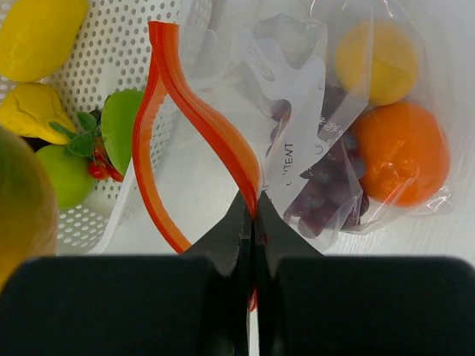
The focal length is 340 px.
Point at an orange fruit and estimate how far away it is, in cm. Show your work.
Location: (403, 144)
Endpoints: (395, 103), (410, 206)
Size in the image = √((410 - 395)² + (206 - 103)²) = 104 px
Actual size ≈ 8.3 cm
Depth = focal length · actual size / size in the image = 340 · 8.3 / 104 = 27.1 cm
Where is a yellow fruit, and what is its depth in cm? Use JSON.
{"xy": [40, 28], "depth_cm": 33.9}
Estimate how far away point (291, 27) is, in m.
0.313
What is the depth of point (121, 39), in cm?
37.2
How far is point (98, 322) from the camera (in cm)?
3.0
